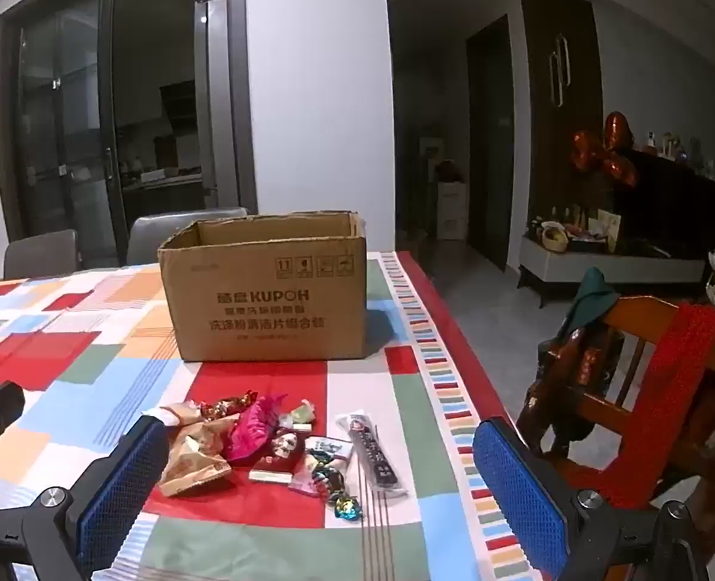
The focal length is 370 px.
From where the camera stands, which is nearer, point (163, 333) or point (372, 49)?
point (163, 333)

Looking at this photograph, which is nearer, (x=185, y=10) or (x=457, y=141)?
(x=185, y=10)

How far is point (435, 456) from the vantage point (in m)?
0.297

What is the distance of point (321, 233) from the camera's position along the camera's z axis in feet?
1.710

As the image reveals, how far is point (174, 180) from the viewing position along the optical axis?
10.429 ft

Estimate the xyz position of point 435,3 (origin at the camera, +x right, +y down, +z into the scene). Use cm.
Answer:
(79.0, -262.9, 261.2)

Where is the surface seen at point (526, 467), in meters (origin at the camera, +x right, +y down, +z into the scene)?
(0.043, 0.043, 0.079)

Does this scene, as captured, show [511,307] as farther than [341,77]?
Yes

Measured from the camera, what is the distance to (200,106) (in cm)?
157.8

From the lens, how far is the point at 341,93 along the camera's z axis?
1390 mm

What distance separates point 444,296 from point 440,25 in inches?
108.42

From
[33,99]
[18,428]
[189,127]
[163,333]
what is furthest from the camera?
[189,127]

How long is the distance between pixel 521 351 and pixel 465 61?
117.64 inches

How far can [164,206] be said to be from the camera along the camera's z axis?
3329mm

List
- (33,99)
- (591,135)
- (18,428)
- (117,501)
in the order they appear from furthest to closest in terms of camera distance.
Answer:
1. (591,135)
2. (33,99)
3. (18,428)
4. (117,501)

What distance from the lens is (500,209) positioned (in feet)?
9.631

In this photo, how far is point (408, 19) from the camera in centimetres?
297.2

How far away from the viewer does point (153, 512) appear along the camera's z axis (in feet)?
0.732

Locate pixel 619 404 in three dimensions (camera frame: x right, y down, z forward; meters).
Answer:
(0.420, 0.171, 0.460)

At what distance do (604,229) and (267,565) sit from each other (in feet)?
9.165

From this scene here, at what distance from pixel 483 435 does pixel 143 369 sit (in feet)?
1.447

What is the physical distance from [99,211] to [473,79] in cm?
328.7

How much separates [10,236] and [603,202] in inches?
154.65
